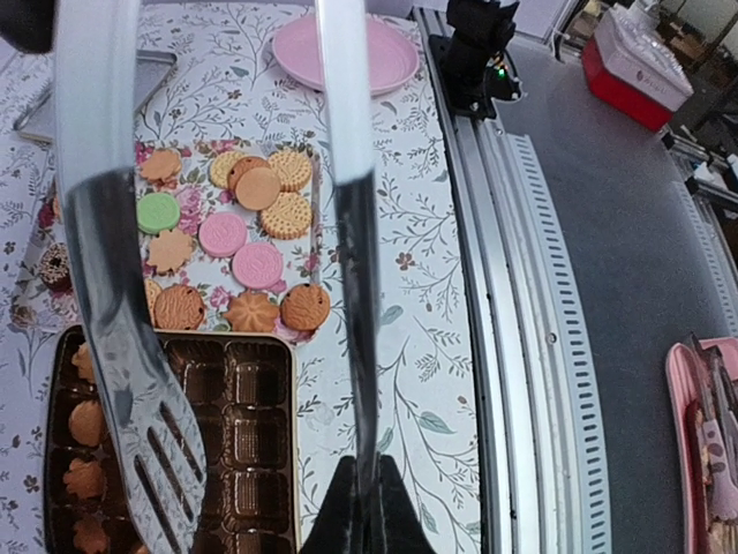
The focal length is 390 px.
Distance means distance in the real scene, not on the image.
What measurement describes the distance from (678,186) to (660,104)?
0.530 feet

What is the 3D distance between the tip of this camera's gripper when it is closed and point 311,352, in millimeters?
223

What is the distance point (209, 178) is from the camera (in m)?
0.363

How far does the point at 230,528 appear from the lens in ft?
0.727

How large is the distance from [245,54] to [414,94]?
239mm

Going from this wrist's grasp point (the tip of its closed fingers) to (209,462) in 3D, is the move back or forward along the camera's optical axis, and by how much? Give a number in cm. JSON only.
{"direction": "forward", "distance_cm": 15.6}

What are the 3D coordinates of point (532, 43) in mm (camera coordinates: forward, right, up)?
(643, 331, 453)

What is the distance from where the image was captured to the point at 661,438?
0.326 meters

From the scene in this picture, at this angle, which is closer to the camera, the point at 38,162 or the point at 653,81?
the point at 38,162

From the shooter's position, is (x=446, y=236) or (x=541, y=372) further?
(x=446, y=236)

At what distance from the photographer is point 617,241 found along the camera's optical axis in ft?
1.430

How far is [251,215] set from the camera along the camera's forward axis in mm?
353

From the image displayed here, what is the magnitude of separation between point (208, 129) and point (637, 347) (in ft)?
1.788

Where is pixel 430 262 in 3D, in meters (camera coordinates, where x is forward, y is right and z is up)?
(0.370, 0.062, 0.009)

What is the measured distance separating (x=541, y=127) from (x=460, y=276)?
303mm

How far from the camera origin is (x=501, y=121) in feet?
1.611

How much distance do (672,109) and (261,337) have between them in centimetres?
79.5

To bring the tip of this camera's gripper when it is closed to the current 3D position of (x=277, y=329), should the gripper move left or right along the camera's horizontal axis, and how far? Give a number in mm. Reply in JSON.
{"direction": "left", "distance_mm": 71}

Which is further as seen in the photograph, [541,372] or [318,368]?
[541,372]

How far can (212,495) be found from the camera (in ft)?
0.785

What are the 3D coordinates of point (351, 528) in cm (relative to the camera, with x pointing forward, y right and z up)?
(6.2, -0.3, -4.7)

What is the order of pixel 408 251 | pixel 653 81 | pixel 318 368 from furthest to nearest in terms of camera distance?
pixel 653 81 → pixel 408 251 → pixel 318 368

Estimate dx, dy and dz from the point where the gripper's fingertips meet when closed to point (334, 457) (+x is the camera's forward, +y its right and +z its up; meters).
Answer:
(0.185, -0.024, -0.091)

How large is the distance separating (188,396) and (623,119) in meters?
0.793

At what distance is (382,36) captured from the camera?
0.519m

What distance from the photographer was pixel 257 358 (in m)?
0.282

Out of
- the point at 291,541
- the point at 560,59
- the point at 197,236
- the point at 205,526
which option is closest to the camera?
the point at 291,541
